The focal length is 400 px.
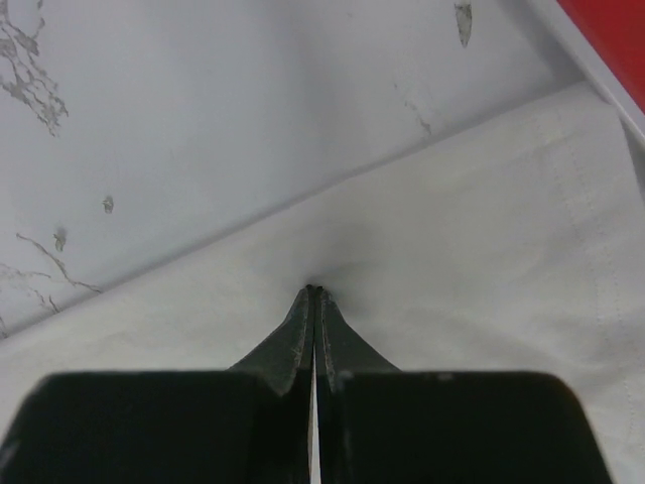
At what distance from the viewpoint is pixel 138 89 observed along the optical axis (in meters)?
0.139

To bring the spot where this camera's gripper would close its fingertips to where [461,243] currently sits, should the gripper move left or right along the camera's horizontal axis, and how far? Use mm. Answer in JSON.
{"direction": "right", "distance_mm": 52}

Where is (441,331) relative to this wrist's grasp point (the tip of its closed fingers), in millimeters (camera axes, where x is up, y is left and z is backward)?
(-13, -48, -2)

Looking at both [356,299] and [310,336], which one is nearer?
[310,336]

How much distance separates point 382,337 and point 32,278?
0.477ft

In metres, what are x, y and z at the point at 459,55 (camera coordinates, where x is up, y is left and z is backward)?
(0.061, -0.045, -0.128)

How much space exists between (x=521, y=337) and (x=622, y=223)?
0.052m

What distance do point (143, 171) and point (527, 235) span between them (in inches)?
5.55

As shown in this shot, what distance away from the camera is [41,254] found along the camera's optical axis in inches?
6.24

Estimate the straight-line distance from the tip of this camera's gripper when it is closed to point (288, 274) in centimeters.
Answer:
1.4

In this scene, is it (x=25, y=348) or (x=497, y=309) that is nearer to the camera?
(x=497, y=309)

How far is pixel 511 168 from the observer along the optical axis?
133 millimetres

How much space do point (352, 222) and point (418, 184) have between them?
27 millimetres

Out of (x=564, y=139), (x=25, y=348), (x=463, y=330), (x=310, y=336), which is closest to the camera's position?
(x=310, y=336)

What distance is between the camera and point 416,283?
0.147m

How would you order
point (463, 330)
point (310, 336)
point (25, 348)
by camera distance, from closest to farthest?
point (310, 336) < point (463, 330) < point (25, 348)

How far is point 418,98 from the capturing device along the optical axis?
0.132 metres

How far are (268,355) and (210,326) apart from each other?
82 mm

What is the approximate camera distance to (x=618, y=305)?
140 millimetres

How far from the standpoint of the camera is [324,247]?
14.7 cm

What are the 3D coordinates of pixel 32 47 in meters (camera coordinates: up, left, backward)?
(0.069, 0.102, -0.138)

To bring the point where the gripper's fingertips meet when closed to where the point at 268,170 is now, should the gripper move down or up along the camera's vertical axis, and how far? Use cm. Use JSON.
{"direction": "up", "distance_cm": 4.7}

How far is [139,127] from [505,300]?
0.148 m

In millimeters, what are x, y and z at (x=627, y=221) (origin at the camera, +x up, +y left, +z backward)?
(7, -105, -133)

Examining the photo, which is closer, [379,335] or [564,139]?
[564,139]

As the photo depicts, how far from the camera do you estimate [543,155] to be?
0.428 ft

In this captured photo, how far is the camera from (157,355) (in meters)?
0.165
